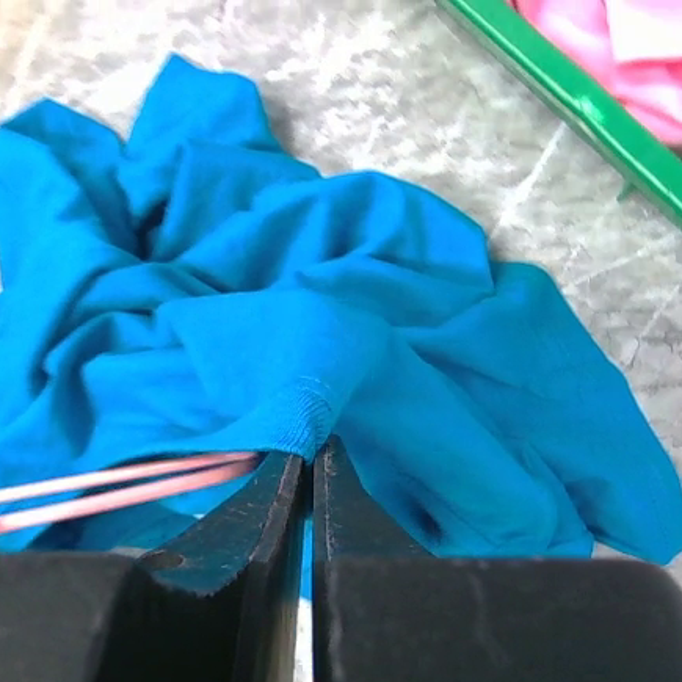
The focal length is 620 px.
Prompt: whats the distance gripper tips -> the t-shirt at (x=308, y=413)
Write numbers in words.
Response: thirteen millimetres

